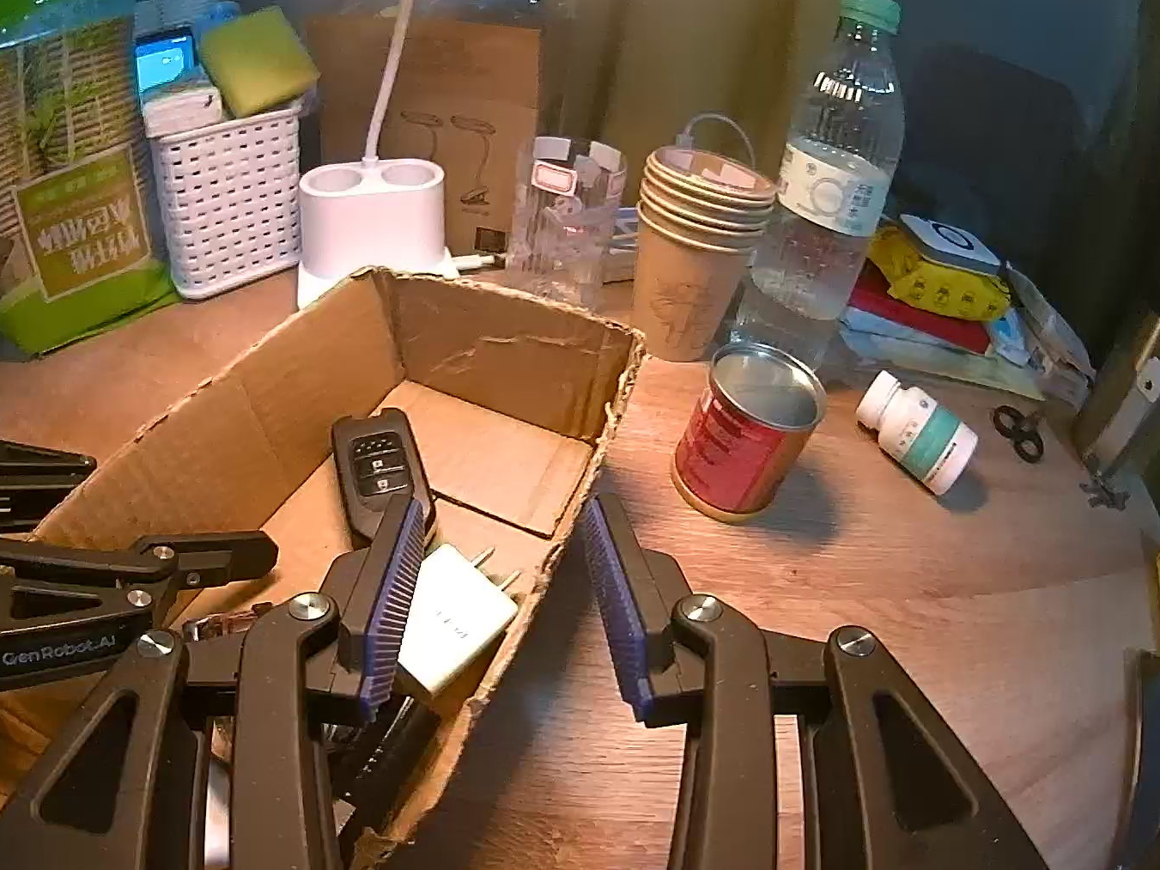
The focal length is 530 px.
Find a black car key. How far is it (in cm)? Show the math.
Position in the image: (374, 452)
Edges: (340, 487), (423, 469)
Size in the image = √((423 − 340)² + (487 − 469)²) = 85 px
Physical size ≈ 3.4 cm
Depth = focal length × physical size / size in the image = 530 × 3.4 / 85 = 21.2 cm
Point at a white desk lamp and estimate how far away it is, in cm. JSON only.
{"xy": [370, 211], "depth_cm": 30.0}
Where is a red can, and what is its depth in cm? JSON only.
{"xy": [761, 405], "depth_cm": 19.2}
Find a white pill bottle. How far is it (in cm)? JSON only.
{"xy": [928, 441], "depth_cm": 21.9}
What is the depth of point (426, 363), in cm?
25.9
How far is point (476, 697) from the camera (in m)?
0.096
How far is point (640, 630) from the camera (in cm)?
7.4
